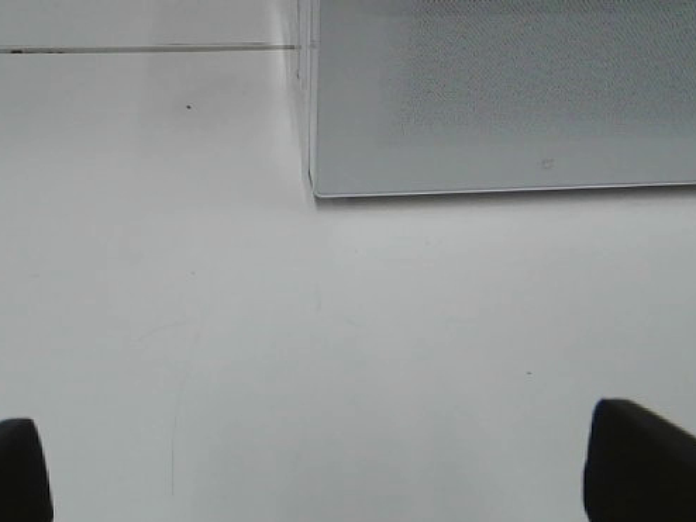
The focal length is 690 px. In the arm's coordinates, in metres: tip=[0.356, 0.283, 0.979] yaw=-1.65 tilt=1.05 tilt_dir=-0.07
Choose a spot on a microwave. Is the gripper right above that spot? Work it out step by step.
Microwave: at (429, 94)
Where the gripper would land: below the picture
Offset right in the picture ~ 0.078 m
Offset up in the picture ~ 0.365 m
Picture right, in the arm's axes = (cos(yaw), sin(yaw)) = (cos(-1.65), sin(-1.65)) = (-0.079, -0.997)
Picture up, in the arm's axes = (-sin(yaw), cos(yaw)) = (0.997, -0.079)
Move = offset right * picture right + offset up * picture up = 0.078 * (-0.079, -0.997) + 0.365 * (0.997, -0.079) = (0.358, -0.107) m
Goal = tip + move = (0.356, 0.283) + (0.358, -0.107) = (0.714, 0.176) m
Distance to move = sqrt(0.358**2 + (-0.107)**2) = 0.374 m
Lined up (within 0.02 m)? 0.374 >= 0.02, so no
